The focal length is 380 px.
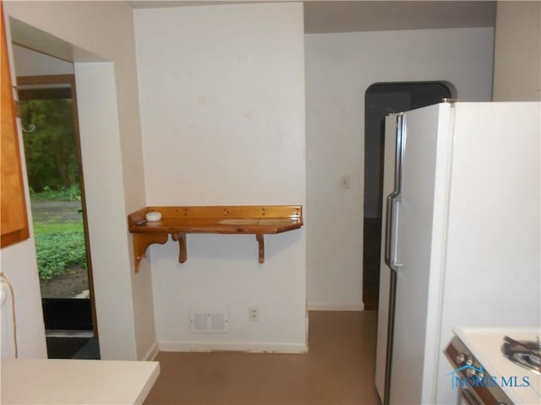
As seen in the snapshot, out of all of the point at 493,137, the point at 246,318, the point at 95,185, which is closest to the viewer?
the point at 493,137

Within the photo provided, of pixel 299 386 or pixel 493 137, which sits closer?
pixel 493 137

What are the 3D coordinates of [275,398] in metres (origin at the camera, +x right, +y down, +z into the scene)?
(0.03, 1.16, 2.23)

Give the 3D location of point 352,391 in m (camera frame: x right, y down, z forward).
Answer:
(0.50, 1.15, 2.29)

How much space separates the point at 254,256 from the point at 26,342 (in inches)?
58.0

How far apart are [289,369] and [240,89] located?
1873 mm

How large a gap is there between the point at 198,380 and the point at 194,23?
7.50ft

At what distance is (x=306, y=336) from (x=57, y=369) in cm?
191

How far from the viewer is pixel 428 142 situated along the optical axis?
143cm

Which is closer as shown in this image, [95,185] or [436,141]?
[436,141]

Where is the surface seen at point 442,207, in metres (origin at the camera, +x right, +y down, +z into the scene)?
(0.64, 0.02, 1.39)

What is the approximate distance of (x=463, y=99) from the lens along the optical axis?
9.96 ft

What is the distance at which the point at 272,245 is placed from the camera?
8.54 ft

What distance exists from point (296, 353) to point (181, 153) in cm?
162

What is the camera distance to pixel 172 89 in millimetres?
2480

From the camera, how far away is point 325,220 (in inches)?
127

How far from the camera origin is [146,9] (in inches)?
95.1

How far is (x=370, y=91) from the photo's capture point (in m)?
4.39

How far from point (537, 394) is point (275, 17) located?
88.9 inches

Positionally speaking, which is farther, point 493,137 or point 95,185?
point 95,185

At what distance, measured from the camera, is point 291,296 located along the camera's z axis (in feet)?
8.67

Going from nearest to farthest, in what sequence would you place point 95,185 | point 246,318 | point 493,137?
point 493,137 → point 95,185 → point 246,318

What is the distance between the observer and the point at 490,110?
1.35 metres
